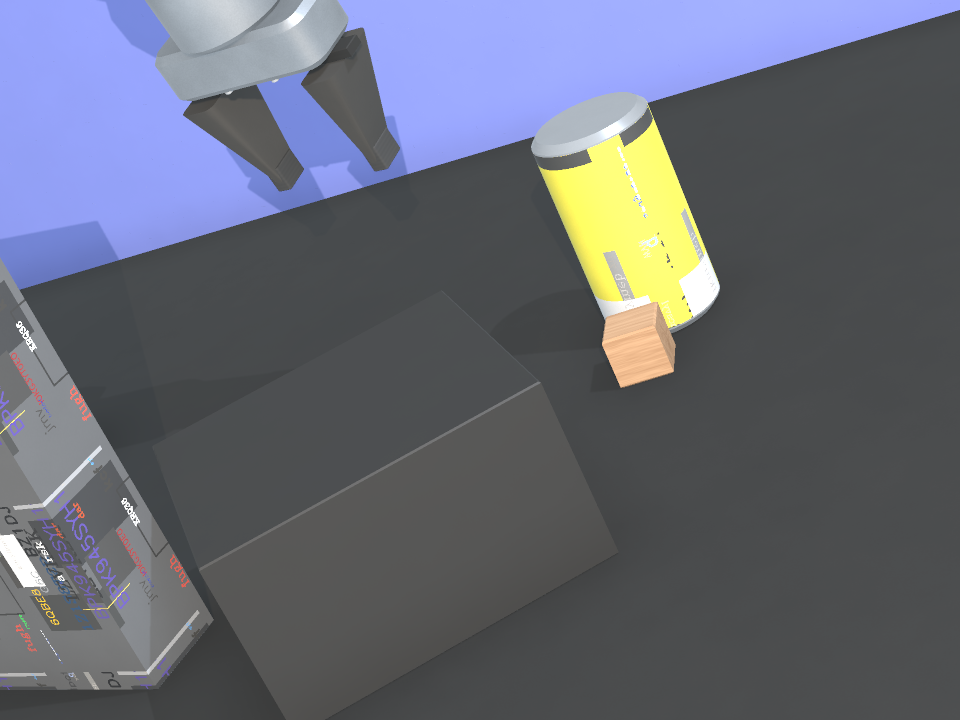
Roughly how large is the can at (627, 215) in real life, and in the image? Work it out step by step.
True size ≈ 13.3 cm
Edge pixels: (579, 103), (676, 330)
Apparent size = √((676 - 579)² + (330 - 103)²) = 247 px
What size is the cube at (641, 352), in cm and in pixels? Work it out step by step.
True size ≈ 3.9 cm
Edge pixels: (627, 310), (650, 379)
Apparent size = √((650 - 627)² + (379 - 310)²) = 73 px
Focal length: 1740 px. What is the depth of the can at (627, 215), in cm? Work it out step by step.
Depth = focal length · true size / apparent size = 1740 · 13.3 / 247 = 93.7 cm
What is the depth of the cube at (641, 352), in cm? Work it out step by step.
Depth = focal length · true size / apparent size = 1740 · 3.9 / 73 = 93.0 cm
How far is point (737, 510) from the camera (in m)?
0.770
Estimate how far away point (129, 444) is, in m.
1.127
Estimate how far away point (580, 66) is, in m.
1.289
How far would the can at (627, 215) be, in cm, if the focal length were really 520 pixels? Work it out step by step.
Depth = focal length · true size / apparent size = 520 · 13.3 / 247 = 28.0 cm
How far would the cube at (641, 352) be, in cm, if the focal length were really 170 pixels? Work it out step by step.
Depth = focal length · true size / apparent size = 170 · 3.9 / 73 = 9.1 cm
